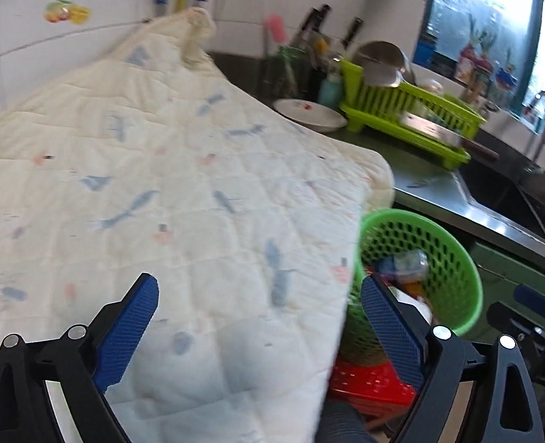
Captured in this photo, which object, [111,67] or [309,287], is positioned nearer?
[309,287]

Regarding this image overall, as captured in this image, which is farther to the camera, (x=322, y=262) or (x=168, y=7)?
(x=168, y=7)

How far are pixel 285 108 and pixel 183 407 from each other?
653 mm

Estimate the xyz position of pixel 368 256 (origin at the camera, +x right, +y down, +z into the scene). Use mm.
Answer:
(199, 73, 527)

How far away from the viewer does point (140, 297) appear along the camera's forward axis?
0.094 meters

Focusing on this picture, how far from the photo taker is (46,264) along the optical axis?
0.218 m

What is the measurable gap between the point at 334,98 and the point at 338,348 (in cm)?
63.5

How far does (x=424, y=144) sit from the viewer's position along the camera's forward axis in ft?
1.941

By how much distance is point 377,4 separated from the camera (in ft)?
2.037

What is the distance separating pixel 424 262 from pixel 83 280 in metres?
0.532

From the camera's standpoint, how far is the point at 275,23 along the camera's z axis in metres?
0.617

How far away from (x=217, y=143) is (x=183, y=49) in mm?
216

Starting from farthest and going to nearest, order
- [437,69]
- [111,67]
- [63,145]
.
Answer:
[437,69], [111,67], [63,145]

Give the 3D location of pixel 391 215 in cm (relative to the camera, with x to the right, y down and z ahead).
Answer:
(22.4, -0.8, 46.9)

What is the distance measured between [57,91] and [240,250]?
39.8cm

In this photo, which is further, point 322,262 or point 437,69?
point 437,69

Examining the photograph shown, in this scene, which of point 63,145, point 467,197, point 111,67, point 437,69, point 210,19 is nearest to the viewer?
point 63,145

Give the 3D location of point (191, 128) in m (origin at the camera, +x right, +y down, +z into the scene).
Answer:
(-0.155, -0.176, 0.472)

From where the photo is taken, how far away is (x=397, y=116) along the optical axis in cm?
58.3

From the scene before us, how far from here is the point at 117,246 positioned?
26.3cm

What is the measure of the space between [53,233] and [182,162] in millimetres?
231

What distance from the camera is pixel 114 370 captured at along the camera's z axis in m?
0.067

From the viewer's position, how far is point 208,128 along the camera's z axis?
47.9 centimetres
